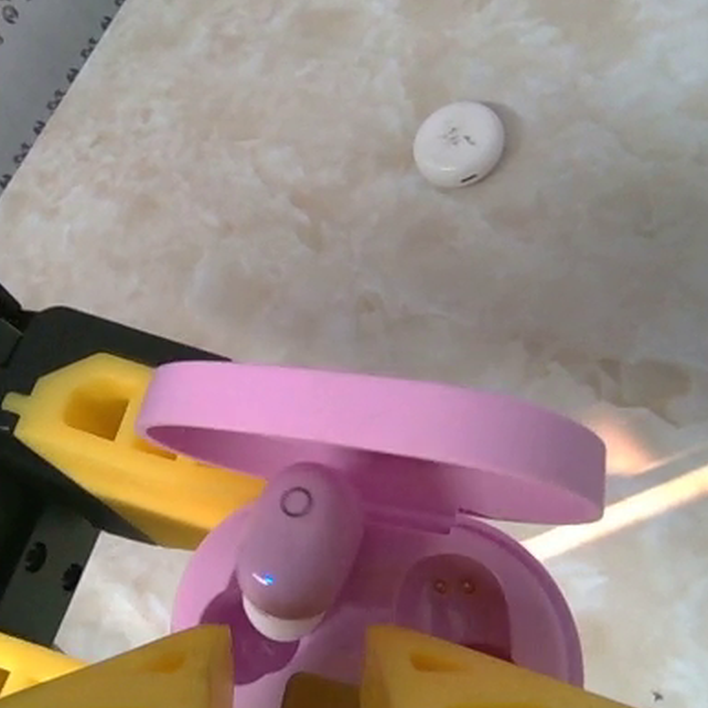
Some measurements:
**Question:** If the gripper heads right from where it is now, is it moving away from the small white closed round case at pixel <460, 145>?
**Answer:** no

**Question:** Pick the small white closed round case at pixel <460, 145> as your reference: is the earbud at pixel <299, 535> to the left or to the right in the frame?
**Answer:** left

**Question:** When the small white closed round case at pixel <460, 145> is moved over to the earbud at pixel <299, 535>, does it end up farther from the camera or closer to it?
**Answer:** closer

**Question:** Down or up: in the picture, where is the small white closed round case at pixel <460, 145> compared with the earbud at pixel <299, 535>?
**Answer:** up

